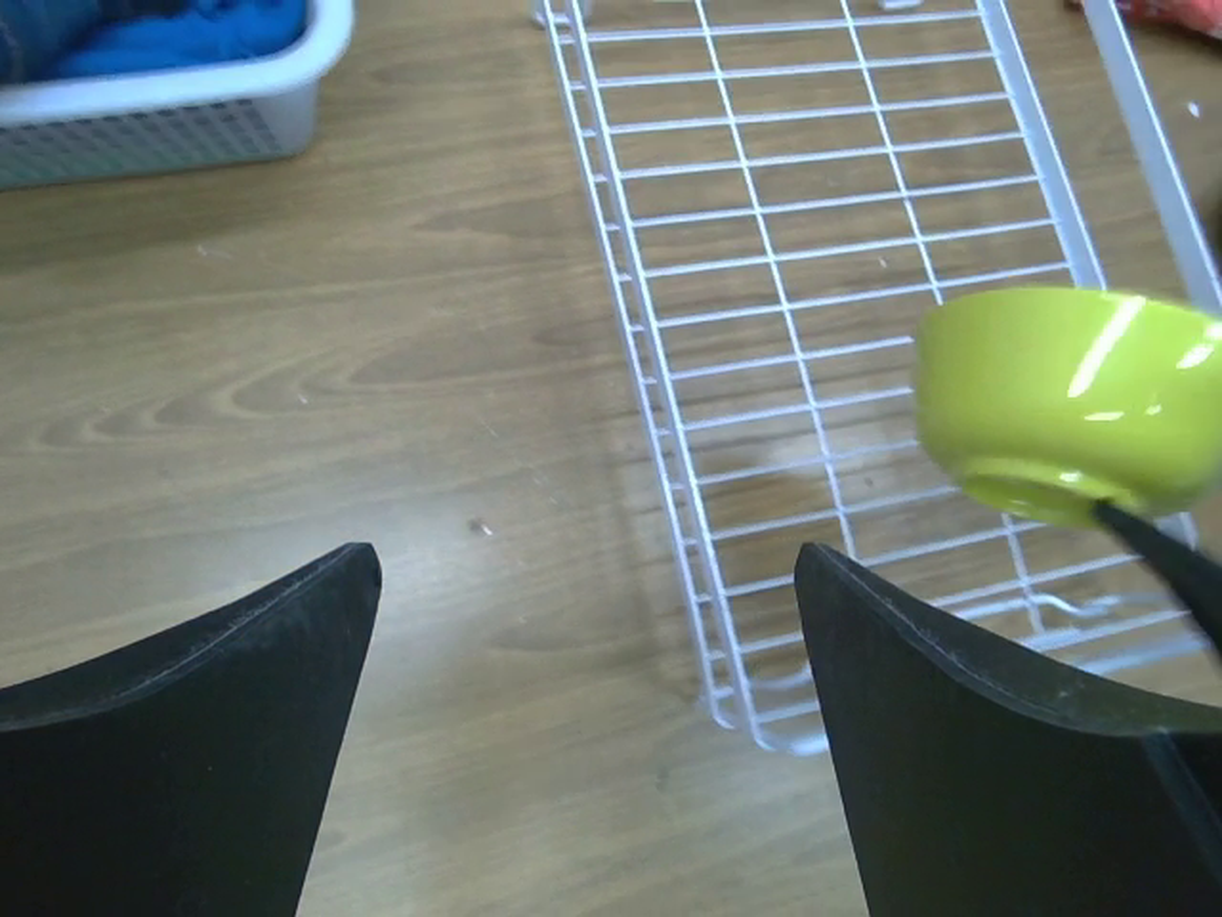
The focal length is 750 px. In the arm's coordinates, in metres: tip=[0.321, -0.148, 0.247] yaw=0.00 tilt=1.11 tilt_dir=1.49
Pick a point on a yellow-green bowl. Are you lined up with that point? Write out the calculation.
Yellow-green bowl: at (1066, 400)
Spot straight below the gripper: (524, 609)
Gap right in the image ≈ 0.149 m
Gap up in the image ≈ 0.054 m
Image right, in the arm's axes = (cos(yaw), sin(yaw)) = (cos(0.00), sin(0.00)) = (1.000, 0.000)
Image up, in the arm's axes = (-sin(yaw), cos(yaw)) = (0.000, 1.000)
Move = gap right · image right + gap up · image up = 0.149 · (1.000, 0.000) + 0.054 · (0.000, 1.000) = (0.149, 0.054) m
New position = tip + move = (0.321, -0.148) + (0.149, 0.054) = (0.470, -0.094) m
Distance to move = √(0.149² + 0.054²) = 0.158 m
Lined up (within 0.02 m)? 0.158 ≥ 0.02, so no
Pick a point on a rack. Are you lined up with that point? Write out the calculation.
Rack: at (799, 182)
Spot straight below the gripper: (524, 609)
Gap right in the image ≈ 0.153 m
Gap up in the image ≈ 0.248 m
Image right, in the arm's axes = (cos(yaw), sin(yaw)) = (cos(0.00), sin(0.00)) = (1.000, 0.000)
Image up, in the arm's axes = (-sin(yaw), cos(yaw)) = (0.000, 1.000)
Move = gap right · image right + gap up · image up = 0.153 · (1.000, 0.000) + 0.248 · (0.000, 1.000) = (0.153, 0.248) m
New position = tip + move = (0.321, -0.148) + (0.153, 0.248) = (0.474, 0.100) m
Distance to move = √(0.153² + 0.248²) = 0.291 m
Lined up (within 0.02 m)? 0.291 ≥ 0.02, so no
